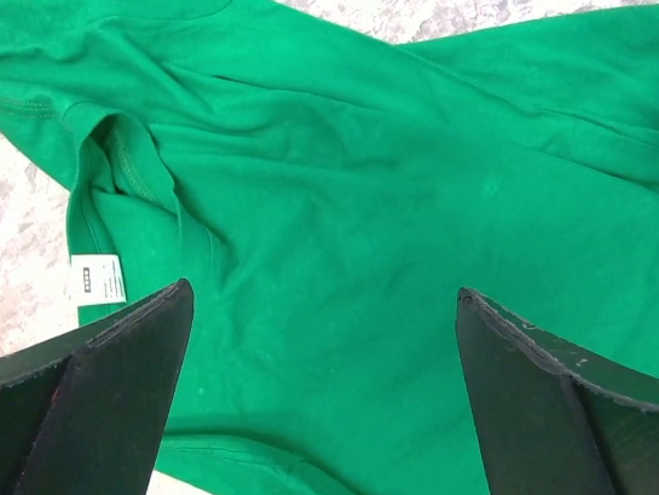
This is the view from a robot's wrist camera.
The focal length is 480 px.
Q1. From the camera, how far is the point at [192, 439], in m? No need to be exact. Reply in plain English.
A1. Somewhere near 0.30 meters.

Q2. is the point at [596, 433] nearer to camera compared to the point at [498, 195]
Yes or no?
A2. yes

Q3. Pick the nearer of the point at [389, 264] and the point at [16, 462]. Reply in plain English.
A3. The point at [16, 462] is closer to the camera.

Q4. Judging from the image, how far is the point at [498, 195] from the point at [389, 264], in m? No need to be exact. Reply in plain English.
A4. My estimate is 0.09 meters.

